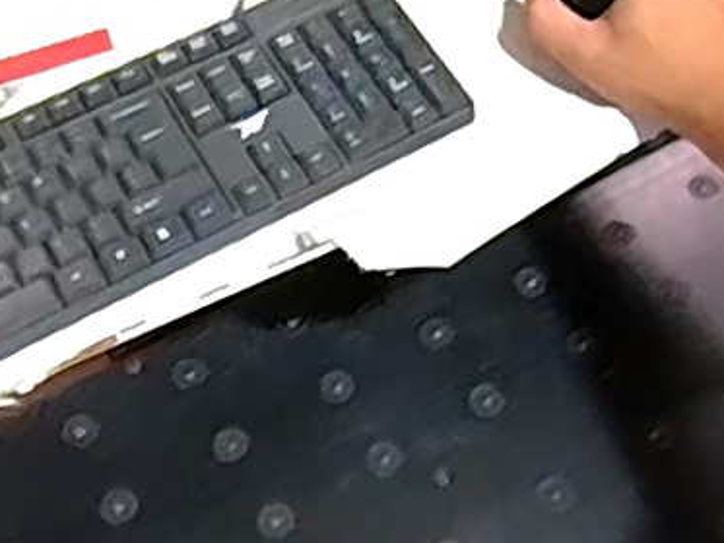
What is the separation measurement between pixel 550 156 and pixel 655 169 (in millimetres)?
198

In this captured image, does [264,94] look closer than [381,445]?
Yes

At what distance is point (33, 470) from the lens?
695 mm

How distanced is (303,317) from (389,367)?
64 mm

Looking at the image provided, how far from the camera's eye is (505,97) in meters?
0.64

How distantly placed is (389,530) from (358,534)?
18mm

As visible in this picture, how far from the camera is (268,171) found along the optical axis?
59.9cm

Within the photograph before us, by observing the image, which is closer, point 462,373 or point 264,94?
point 264,94

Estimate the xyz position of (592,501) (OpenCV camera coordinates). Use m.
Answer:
(0.138, 0.137, 0.664)

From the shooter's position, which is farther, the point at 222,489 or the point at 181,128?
the point at 222,489

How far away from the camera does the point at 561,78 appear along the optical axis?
63.7 cm

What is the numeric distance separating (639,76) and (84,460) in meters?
0.40

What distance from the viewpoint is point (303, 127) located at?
0.61 m

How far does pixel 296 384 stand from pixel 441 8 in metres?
0.24

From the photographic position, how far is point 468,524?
0.66 m

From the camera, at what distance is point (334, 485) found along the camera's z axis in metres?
0.68

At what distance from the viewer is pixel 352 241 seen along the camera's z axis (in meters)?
0.59

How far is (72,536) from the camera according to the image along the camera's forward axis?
0.67 m

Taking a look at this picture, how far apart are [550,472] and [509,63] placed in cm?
24.5

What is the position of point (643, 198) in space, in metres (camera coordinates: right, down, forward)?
(0.199, -0.051, 0.789)

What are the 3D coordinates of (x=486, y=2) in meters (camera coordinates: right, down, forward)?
(0.074, -0.159, 0.674)
